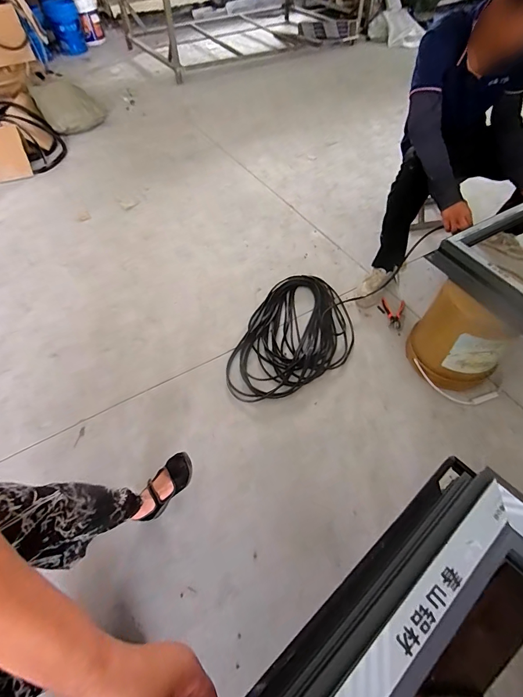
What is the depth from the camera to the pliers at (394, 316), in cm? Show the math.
Opposite edges: (400, 300), (400, 328)
True size across the line of sight ≈ 12.0 cm
Size in the image = 328 - 300 = 28 px
Focal length ≈ 350 px
Distance = focal length · true size / size in the image = 350 · 12.0 / 28 = 150.0 cm
